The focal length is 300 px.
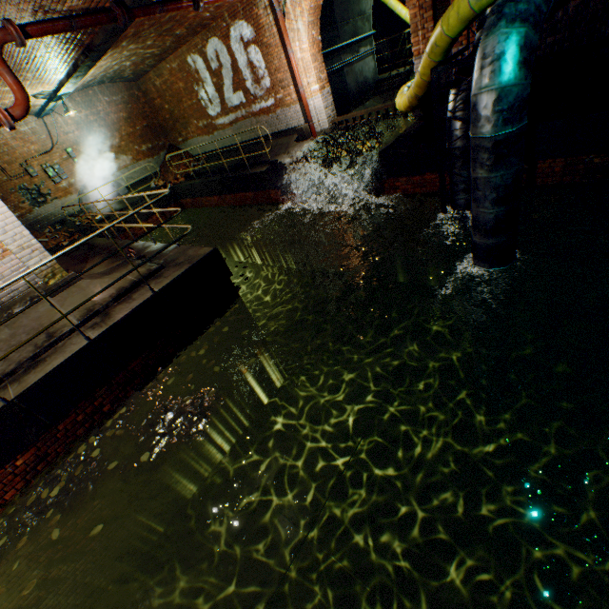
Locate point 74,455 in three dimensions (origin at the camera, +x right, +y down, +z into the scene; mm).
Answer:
(-3791, 2488, 5023)

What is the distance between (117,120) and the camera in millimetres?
14844

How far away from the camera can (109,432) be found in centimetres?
492

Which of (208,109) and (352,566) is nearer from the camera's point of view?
(352,566)

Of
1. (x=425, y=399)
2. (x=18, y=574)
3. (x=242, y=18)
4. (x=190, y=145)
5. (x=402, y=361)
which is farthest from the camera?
(x=190, y=145)

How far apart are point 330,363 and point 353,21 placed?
12.8 metres

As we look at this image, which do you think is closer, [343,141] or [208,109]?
[343,141]

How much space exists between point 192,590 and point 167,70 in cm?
1794

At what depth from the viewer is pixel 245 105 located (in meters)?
12.1

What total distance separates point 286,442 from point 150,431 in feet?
10.7

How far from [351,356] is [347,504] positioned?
13.3ft

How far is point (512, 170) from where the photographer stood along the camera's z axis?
3916 mm

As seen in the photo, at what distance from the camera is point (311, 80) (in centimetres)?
999

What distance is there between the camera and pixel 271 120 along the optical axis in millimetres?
11859

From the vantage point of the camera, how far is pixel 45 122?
42.5 ft

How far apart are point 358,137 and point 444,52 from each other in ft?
18.4

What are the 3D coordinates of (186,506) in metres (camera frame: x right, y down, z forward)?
(-2.63, 4.49, 6.76)

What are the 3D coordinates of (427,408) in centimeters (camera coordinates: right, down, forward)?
(314, 266, 776)

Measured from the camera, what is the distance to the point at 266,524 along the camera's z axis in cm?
662

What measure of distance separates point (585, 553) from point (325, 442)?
4895mm

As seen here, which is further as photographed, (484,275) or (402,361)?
(402,361)

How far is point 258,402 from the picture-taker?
8.01 metres

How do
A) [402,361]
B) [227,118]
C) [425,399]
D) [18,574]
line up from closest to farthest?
[18,574] < [425,399] < [402,361] < [227,118]
